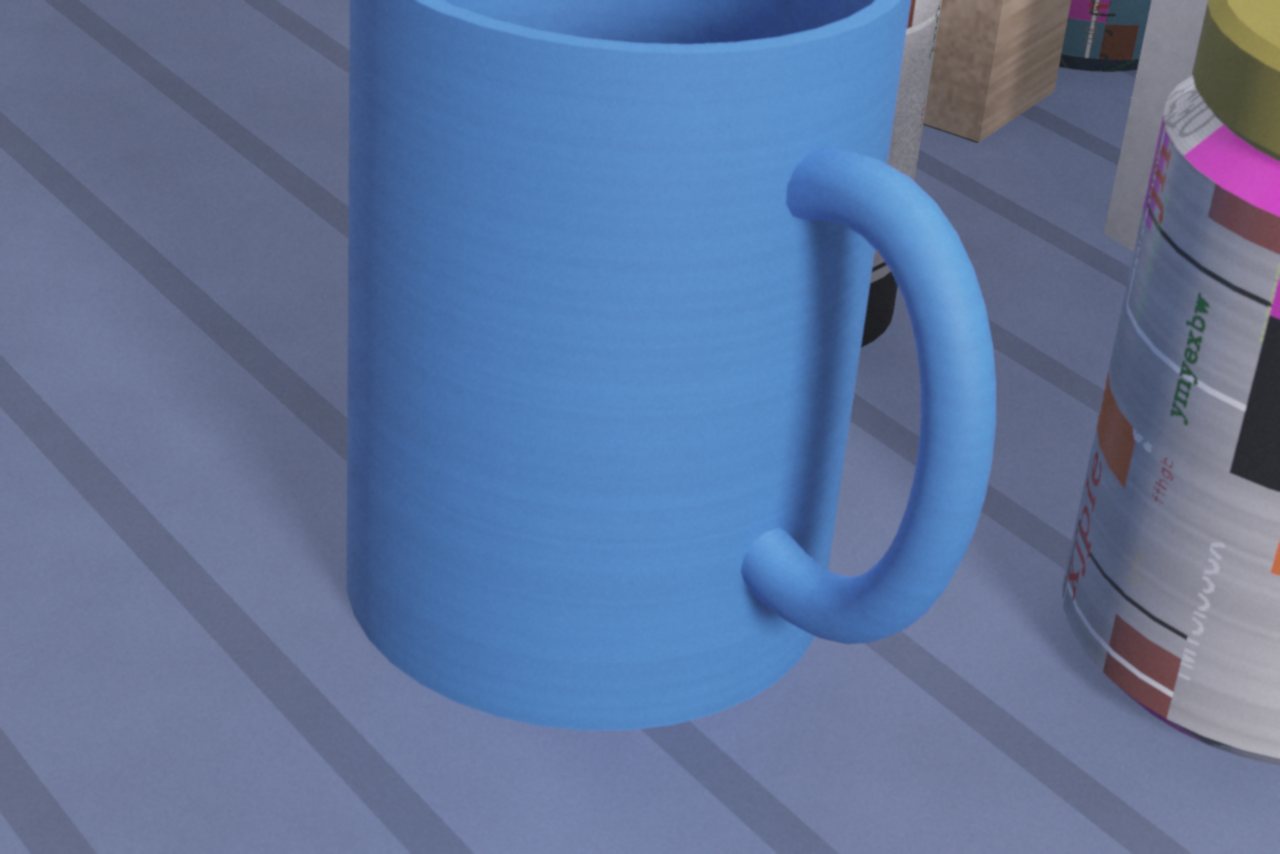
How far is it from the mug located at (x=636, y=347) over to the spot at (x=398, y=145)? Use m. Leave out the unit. 0.043
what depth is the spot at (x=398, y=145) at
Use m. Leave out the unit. 0.312
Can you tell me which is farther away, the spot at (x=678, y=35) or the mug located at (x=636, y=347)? spot at (x=678, y=35)
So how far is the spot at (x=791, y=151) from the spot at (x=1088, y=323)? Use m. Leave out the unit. 0.184
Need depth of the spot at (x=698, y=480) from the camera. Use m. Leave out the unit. 0.328
